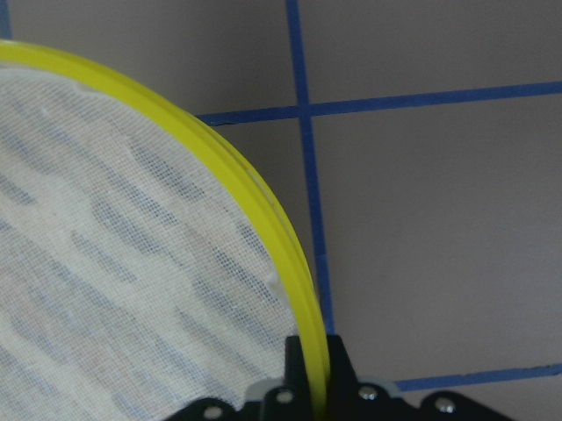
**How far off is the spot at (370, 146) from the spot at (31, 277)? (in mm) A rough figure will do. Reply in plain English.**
Around 254 mm.

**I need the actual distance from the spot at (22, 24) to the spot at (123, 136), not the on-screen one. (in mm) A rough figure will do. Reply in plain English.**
I'd say 250 mm.

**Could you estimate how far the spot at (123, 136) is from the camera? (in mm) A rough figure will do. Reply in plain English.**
Roughly 169 mm from the viewpoint.

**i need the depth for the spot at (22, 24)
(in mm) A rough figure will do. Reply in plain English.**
Maybe 330 mm.

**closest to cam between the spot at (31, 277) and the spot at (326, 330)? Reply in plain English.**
The spot at (31, 277) is nearer.

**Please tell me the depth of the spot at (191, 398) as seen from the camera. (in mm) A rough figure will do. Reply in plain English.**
It's 189 mm away.

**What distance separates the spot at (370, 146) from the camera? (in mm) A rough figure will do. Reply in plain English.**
That's 337 mm.

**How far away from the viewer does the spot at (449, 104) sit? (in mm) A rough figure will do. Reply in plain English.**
Its depth is about 337 mm.

